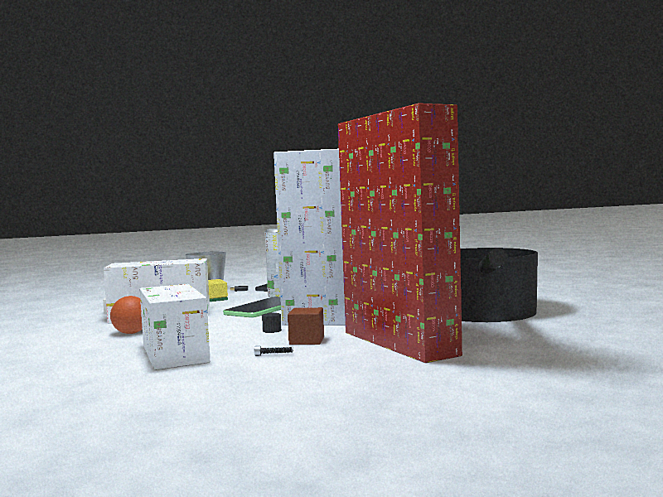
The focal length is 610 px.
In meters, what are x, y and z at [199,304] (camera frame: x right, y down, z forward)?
(-0.157, 0.067, 0.726)

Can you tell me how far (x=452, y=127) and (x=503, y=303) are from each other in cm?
31.8

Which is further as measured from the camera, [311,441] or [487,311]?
[487,311]

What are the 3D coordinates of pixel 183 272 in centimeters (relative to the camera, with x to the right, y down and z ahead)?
(-24.5, 3.9, 101.0)

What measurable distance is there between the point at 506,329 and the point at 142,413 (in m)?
0.509

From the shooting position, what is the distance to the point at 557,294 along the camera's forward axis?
110.8 cm

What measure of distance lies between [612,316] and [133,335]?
71.0cm

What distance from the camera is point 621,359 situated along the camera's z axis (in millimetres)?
682

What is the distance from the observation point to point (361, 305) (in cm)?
81.7

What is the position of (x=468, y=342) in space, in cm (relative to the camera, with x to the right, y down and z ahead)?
(17.7, 12.1, 78.6)

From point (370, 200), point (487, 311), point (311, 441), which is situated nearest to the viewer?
point (311, 441)

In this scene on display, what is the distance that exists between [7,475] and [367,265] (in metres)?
0.472

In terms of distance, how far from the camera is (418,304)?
2.300 feet

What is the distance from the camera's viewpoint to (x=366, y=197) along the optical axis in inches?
30.89

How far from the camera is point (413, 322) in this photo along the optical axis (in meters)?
0.711

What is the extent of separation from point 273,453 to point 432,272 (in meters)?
0.305

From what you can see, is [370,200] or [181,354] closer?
[181,354]

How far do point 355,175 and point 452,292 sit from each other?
0.684 ft

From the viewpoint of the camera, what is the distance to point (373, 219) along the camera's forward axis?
0.774 m

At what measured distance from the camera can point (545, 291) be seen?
1.139 metres

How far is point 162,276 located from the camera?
1006 mm

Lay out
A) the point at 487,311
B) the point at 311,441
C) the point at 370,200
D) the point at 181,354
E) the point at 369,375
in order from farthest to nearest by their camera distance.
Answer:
1. the point at 487,311
2. the point at 370,200
3. the point at 181,354
4. the point at 369,375
5. the point at 311,441
